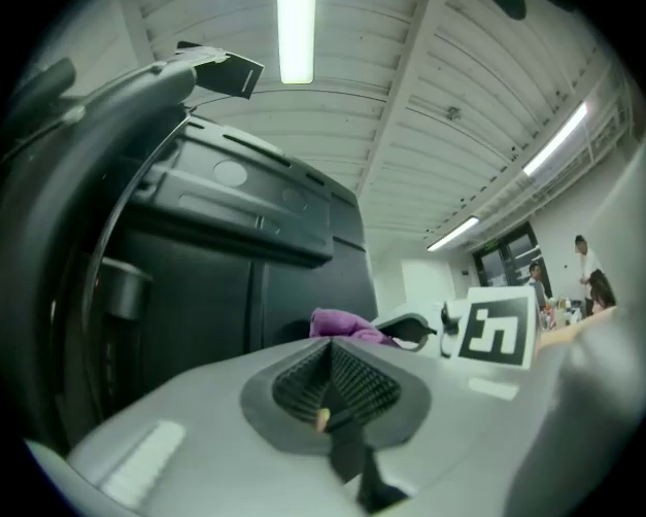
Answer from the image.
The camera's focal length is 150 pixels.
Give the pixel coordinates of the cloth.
(x=343, y=323)
